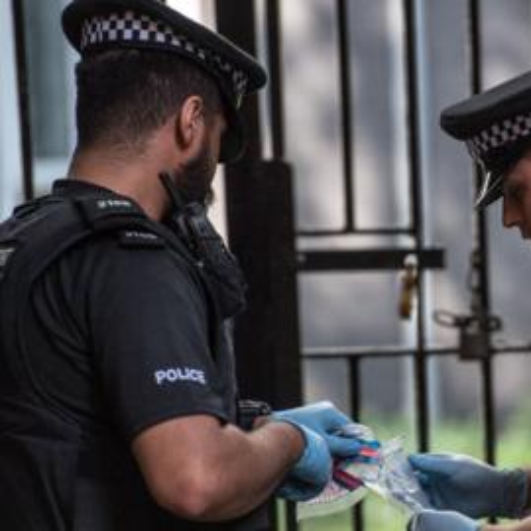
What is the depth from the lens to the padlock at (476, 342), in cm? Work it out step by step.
Opposite edges: (473, 318), (473, 360)
Physical size across the line of sight ≈ 9.5 cm
Apparent size = 360 - 318 = 42 px
Focal length ≈ 3320 px
Depth = focal length × physical size / apparent size = 3320 × 9.5 / 42 = 751.0 cm
